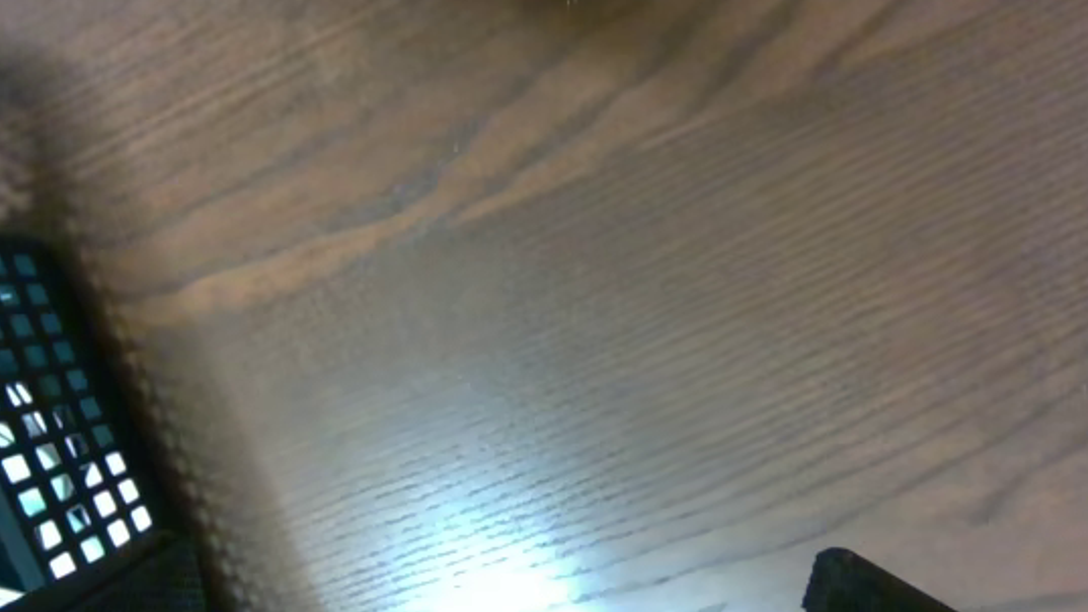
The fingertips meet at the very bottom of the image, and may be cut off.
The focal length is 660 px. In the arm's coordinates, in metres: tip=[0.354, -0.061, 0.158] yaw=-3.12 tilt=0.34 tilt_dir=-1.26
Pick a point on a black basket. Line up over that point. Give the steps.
Black basket: pixel (5, 485)
Where the gripper would land: (541, 393)
Error right in the image ≈ -0.164 m
Error up in the image ≈ -0.019 m
Image right, in the arm's axes = (cos(yaw), sin(yaw)) = (cos(-3.12), sin(-3.12)) = (-1.000, -0.022)
Image up, in the arm's axes = (-sin(yaw), cos(yaw)) = (0.022, -1.000)
Move = error right × image right + error up × image up = -0.164 × (-1.000, -0.022) + (-0.019) × (0.022, -1.000) = (0.164, 0.023) m
Target = tip + move = (0.354, -0.061) + (0.164, 0.023) = (0.518, -0.038) m
Distance to move = √(0.164² + 0.023²) = 0.166 m
Lined up already (within 0.02 m)? 0.166 ≥ 0.02, so no
